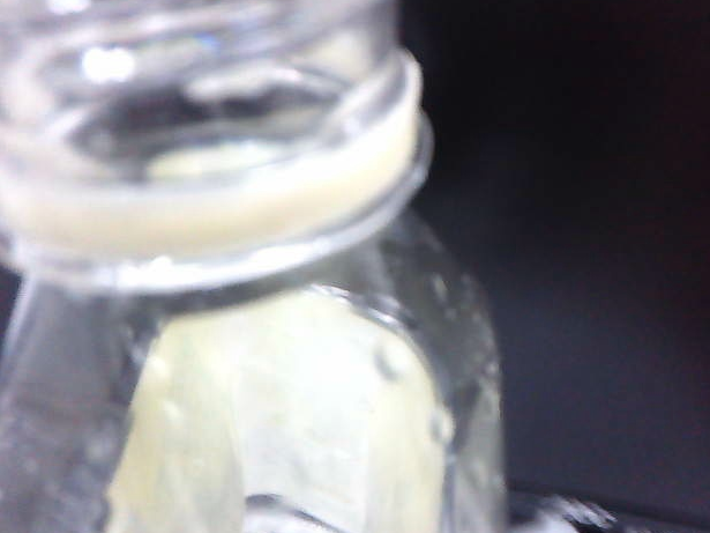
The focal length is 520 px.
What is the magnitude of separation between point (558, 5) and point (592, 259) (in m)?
0.074

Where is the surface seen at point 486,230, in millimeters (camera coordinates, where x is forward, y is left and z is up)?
(159, -40, 11)

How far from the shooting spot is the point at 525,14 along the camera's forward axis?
0.420ft

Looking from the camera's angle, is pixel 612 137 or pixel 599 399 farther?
pixel 599 399

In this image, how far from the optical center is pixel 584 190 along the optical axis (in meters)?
0.149

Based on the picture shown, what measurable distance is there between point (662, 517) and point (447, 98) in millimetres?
199

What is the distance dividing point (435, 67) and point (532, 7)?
0.087 feet

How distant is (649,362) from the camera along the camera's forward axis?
0.179m

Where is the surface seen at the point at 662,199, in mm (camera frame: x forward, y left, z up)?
(148, -86, 19)

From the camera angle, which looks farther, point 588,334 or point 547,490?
point 547,490

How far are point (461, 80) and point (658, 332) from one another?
0.105 m

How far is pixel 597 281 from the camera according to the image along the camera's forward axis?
0.539ft

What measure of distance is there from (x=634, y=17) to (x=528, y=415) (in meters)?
0.137

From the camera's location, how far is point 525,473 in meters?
0.216

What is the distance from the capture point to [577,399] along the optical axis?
191 millimetres

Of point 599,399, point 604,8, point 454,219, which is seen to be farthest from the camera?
point 599,399

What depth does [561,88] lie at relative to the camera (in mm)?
136

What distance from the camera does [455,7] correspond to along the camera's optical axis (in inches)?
5.09

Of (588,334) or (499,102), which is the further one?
(588,334)

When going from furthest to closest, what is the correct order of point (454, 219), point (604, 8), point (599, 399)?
point (599, 399), point (454, 219), point (604, 8)

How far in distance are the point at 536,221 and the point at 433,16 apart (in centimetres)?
6.5

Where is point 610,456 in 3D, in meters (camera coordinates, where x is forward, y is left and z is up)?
(0.205, -0.099, -0.073)

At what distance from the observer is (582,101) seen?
0.449ft
